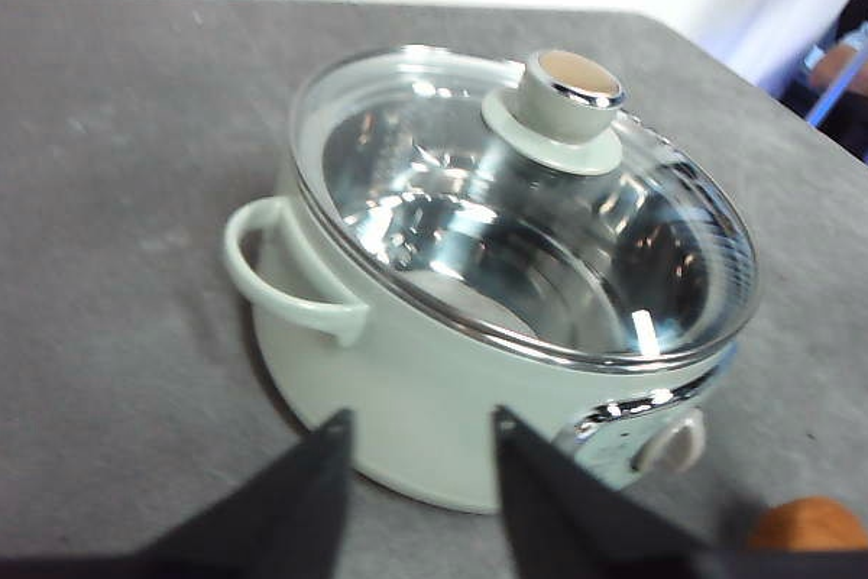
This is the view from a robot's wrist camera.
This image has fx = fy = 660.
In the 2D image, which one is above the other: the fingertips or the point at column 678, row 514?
In the 2D image, the fingertips are above the point at column 678, row 514.
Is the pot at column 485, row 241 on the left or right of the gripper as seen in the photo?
Right for the pot at column 485, row 241.
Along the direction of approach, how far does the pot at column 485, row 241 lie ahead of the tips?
0.324 m from the fingertips.
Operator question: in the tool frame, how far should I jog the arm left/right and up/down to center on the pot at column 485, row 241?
It's 0.043 m right and 0.051 m down in the gripper's frame.
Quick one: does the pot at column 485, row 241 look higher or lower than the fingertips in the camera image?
In the camera image, the pot at column 485, row 241 appears higher than the fingertips.
